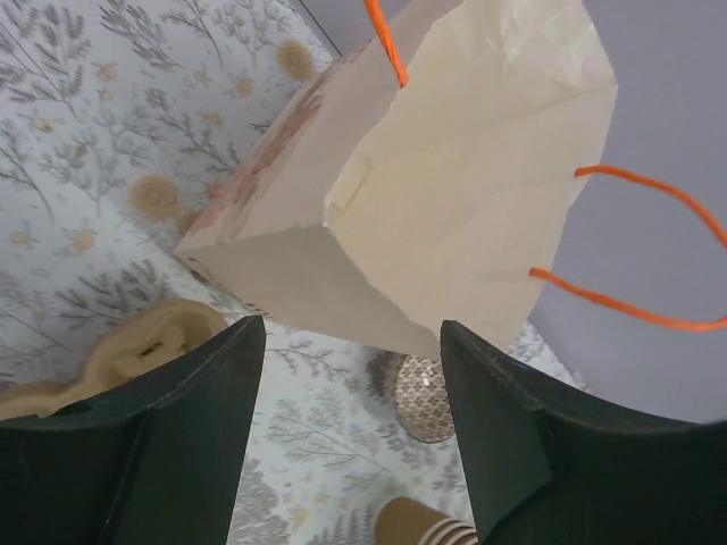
| pixel x=189, y=249 z-depth | 32.9 centimetres |
| deeper of pixel x=131, y=83 and pixel x=515, y=102 | Pixel x=131, y=83 |
| viewer distance to pixel x=485, y=159 | 21.9 centimetres |
| camera proximity pixel x=684, y=226 vs pixel x=519, y=346 | Pixel x=684, y=226 |
